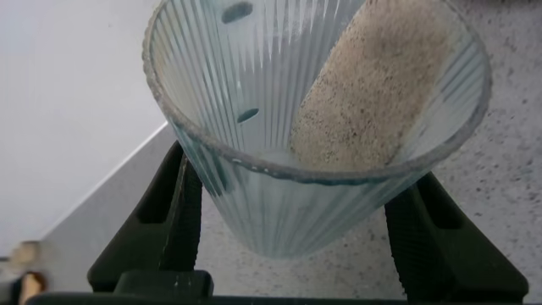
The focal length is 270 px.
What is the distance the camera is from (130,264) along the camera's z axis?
0.07 m

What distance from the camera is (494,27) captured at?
0.20 m

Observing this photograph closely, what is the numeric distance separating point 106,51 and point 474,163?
390 mm

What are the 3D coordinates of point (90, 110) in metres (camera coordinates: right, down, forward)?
(-0.266, -0.062, 0.411)

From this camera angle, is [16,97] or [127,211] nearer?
[16,97]

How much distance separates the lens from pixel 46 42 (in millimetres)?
305

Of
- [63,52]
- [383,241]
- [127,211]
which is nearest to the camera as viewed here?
[383,241]

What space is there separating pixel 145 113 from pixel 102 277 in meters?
0.42

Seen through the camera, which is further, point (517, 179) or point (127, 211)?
point (127, 211)

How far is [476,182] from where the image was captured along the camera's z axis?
0.620 feet

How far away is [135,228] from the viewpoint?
75 mm

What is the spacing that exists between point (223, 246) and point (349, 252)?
6.52 inches

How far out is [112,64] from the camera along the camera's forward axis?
34.8 cm

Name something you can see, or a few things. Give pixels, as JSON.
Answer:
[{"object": "cup", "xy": [313, 135]}]

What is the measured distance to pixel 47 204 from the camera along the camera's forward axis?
2.225 feet

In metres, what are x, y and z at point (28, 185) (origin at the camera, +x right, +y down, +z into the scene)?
(-0.506, 0.074, 0.578)

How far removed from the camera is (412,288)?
0.285 feet

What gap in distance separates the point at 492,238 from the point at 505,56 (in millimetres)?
126
